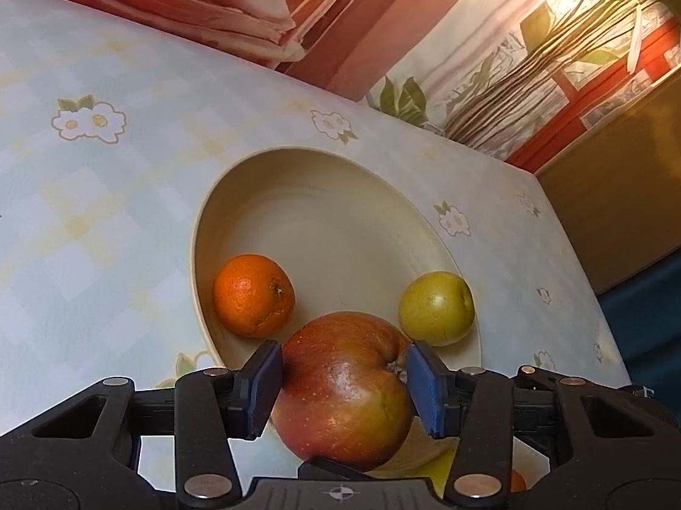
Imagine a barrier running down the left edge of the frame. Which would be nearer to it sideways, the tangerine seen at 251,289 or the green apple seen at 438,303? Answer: the tangerine
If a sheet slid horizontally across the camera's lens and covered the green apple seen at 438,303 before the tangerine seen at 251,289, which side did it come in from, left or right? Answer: right
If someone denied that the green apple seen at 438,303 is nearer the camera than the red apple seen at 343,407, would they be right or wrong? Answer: right
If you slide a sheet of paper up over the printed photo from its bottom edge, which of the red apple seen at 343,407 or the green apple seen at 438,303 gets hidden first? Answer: the red apple
